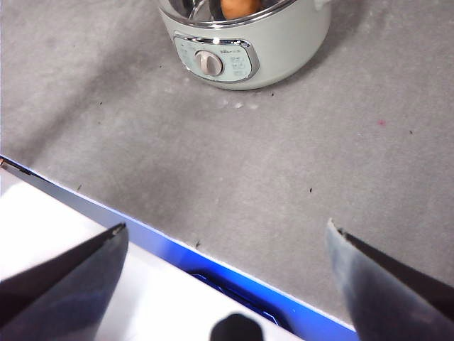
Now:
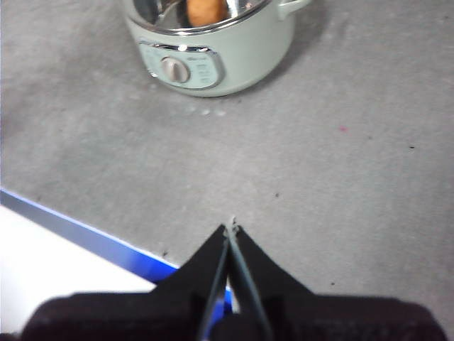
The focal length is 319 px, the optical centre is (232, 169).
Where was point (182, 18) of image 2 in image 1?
[216, 11]
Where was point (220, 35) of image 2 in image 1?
[254, 27]
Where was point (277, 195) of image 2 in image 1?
[310, 190]
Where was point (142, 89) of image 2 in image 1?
[176, 83]
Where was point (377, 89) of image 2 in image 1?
[419, 80]
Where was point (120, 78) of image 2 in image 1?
[155, 72]
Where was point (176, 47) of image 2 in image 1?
[210, 40]
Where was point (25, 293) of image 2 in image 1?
hidden
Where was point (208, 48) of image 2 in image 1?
[242, 41]
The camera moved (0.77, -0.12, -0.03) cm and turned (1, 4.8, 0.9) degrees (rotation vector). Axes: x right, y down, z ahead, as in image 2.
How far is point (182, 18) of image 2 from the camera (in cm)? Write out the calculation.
Same point in image 1: (216, 11)
Lens distortion: small
Corrected for the turn = (216, 11) rotated by (-1, -4.8, -0.9) degrees = (187, 17)
Shift in x = 187 - 182 = 5 px, too small to triangulate
Depth by eye ~ 51.3 cm
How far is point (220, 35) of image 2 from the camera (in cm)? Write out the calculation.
Same point in image 1: (254, 27)
Lens distortion: small
Corrected for the turn = (254, 27) rotated by (-1, -4.8, -0.9) degrees = (225, 34)
Shift in x = 225 - 220 = 5 px, too small to triangulate
Depth by eye ~ 38.2 cm
